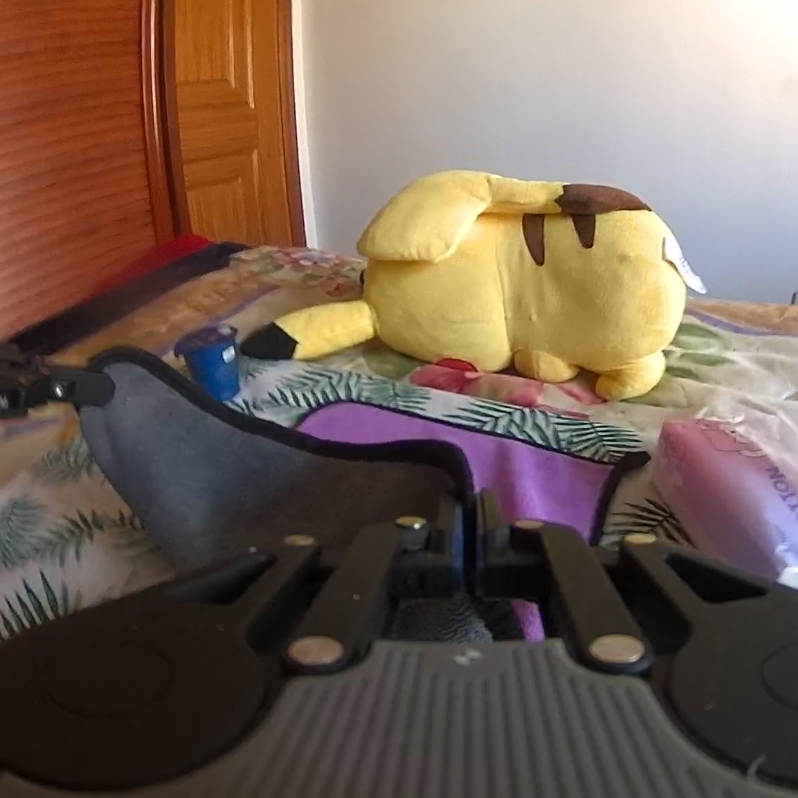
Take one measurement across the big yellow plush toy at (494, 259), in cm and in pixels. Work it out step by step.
Actual size ≈ 22.1 cm
Edges: (479, 372), (506, 177)
Apparent size = √((506 − 479)² + (372 − 177)²) = 197 px
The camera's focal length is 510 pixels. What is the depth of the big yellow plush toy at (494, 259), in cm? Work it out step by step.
Distance = focal length × actual size / apparent size = 510 × 22.1 / 197 = 57.2 cm
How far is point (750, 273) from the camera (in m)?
1.319
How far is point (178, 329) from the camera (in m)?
0.643
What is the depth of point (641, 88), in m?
1.225
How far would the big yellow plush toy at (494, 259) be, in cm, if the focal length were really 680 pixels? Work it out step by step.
Distance = focal length × actual size / apparent size = 680 × 22.1 / 197 = 76.3 cm
